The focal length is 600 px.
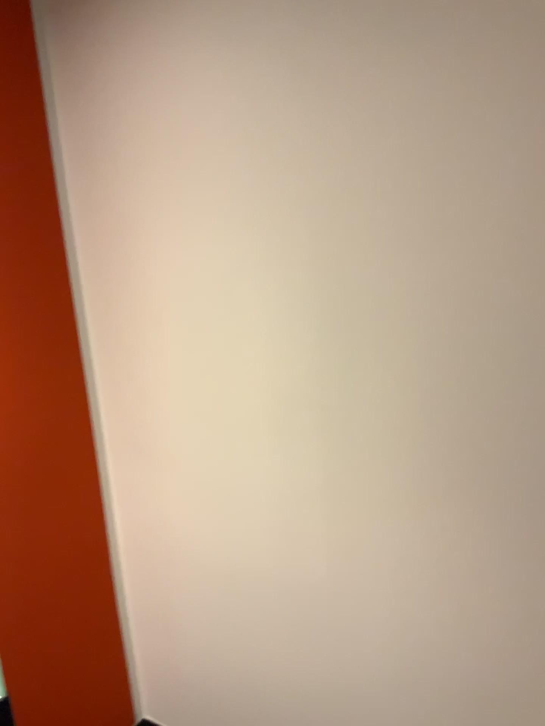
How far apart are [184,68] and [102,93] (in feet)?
0.80

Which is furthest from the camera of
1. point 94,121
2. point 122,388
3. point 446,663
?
point 122,388

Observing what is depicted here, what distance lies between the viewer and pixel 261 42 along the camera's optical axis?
1139 mm

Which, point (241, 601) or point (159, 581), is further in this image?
point (159, 581)

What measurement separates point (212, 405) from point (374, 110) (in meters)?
0.70

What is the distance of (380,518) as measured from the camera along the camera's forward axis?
1.20 m

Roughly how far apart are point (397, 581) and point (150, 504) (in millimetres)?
660

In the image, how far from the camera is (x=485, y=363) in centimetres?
103

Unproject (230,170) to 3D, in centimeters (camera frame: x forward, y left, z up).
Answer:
(123, 8, 38)

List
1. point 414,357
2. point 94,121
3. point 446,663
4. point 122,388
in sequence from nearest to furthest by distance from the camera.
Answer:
point 414,357
point 446,663
point 94,121
point 122,388

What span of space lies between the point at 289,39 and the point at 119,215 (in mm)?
556

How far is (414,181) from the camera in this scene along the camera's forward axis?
3.40 ft

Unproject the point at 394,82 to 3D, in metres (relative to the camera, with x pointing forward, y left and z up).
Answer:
(1.02, -0.21, 0.46)

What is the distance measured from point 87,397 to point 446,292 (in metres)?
0.97

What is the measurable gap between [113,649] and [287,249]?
4.02 ft

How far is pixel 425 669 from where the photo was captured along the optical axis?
121cm

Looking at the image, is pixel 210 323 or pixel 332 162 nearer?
pixel 332 162

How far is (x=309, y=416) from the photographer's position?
1241mm

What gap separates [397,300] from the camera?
1.09m

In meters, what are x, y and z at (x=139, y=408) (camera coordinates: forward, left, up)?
(1.50, 0.33, -0.13)

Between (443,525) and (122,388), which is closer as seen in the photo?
(443,525)

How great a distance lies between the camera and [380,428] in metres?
1.16

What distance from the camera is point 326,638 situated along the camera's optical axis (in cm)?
133
